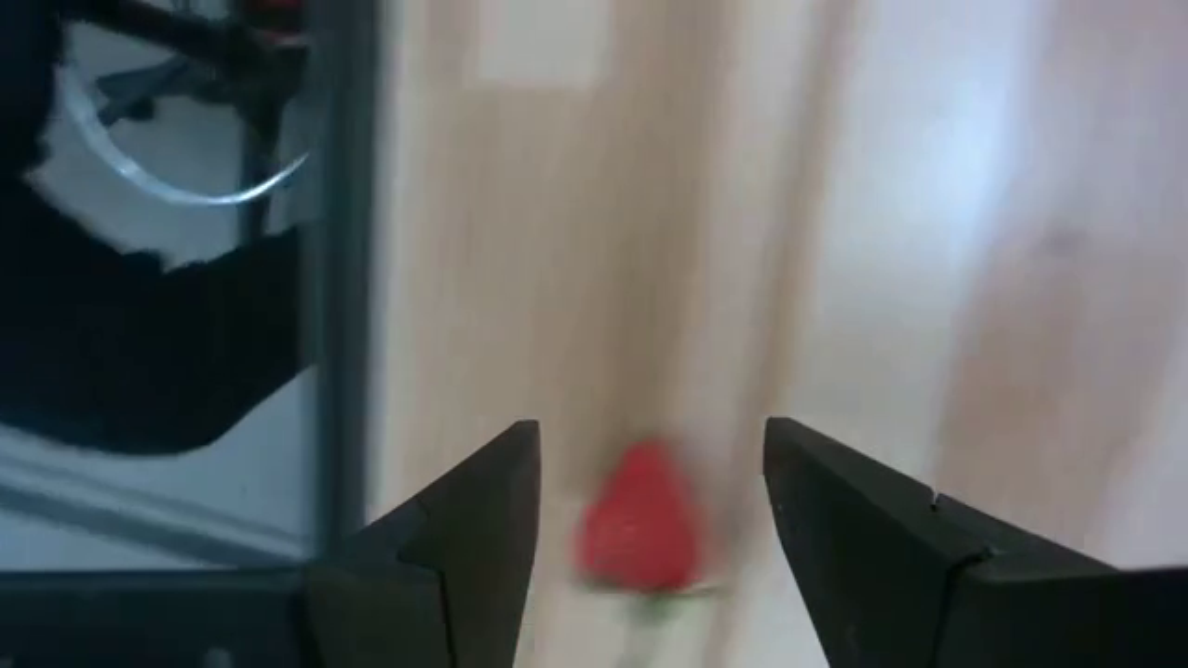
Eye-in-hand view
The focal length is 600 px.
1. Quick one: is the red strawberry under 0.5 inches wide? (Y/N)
N
